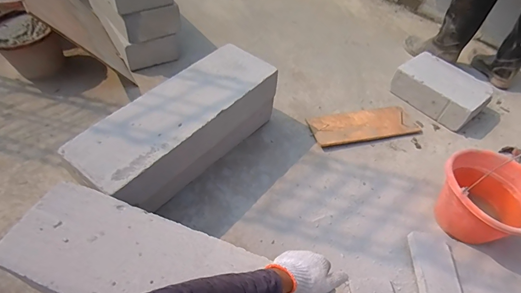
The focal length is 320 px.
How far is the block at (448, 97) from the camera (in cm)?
118.7
